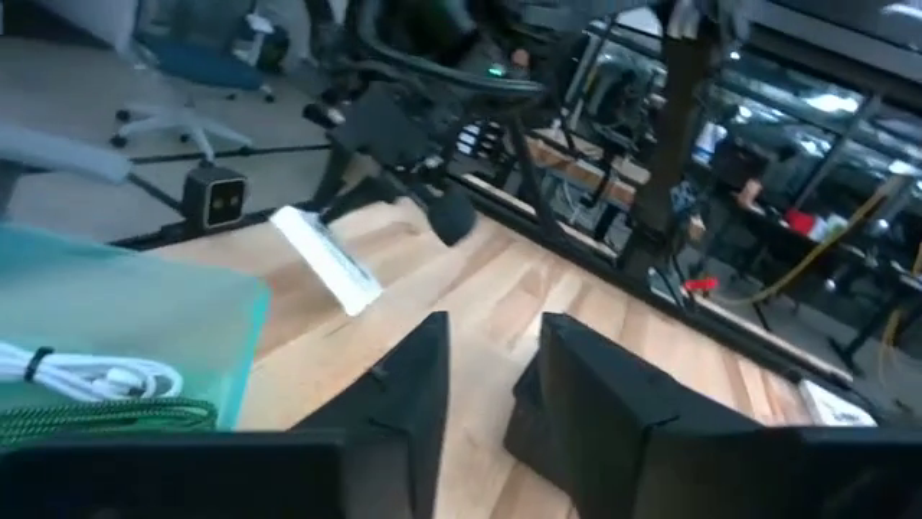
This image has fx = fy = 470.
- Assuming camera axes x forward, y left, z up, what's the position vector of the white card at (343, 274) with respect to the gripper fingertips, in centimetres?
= [20.5, 8.8, 0.5]
